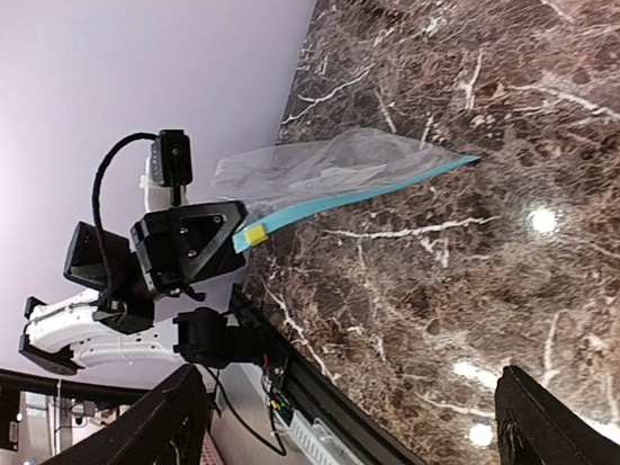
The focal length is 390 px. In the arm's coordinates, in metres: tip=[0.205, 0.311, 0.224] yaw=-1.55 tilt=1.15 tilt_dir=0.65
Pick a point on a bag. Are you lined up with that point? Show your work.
Bag: at (376, 155)
Where the gripper would land, going straight down: (604, 340)
Error right in the picture ≈ -0.224 m
Error up in the picture ≈ 0.230 m
Picture right, in the arm's axes = (cos(yaw), sin(yaw)) = (cos(-1.55), sin(-1.55)) = (0.021, -1.000)
Picture up, in the arm's axes = (-sin(yaw), cos(yaw)) = (1.000, 0.021)
Move = error right × picture right + error up × picture up = -0.224 × (0.021, -1.000) + 0.230 × (1.000, 0.021) = (0.225, 0.229) m
New position = tip + move = (0.205, 0.311) + (0.225, 0.229) = (0.430, 0.540) m
Length of the move = √(0.225² + 0.229²) = 0.321 m
Lined up (within 0.02 m)? 0.321 ≥ 0.02, so no
